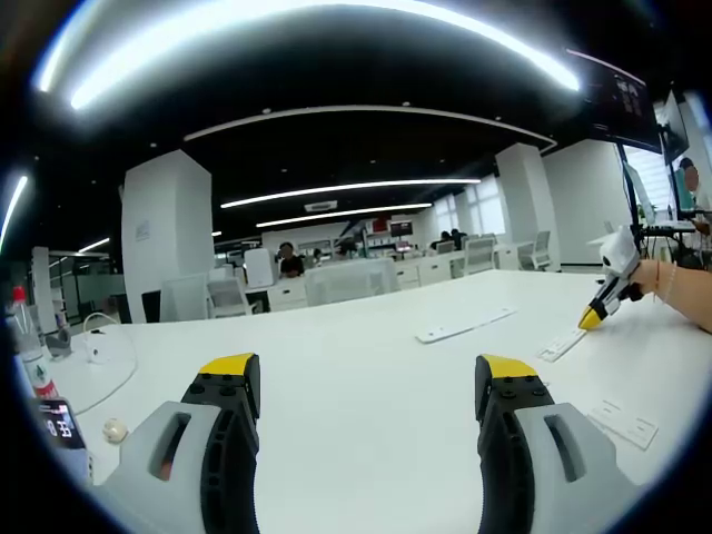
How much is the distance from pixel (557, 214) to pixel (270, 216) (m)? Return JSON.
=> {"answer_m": 6.99}
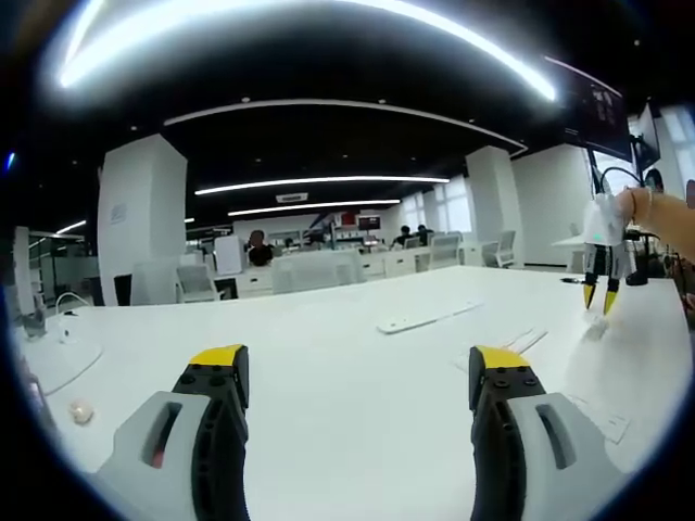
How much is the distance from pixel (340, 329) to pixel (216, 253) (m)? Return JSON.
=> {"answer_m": 2.18}
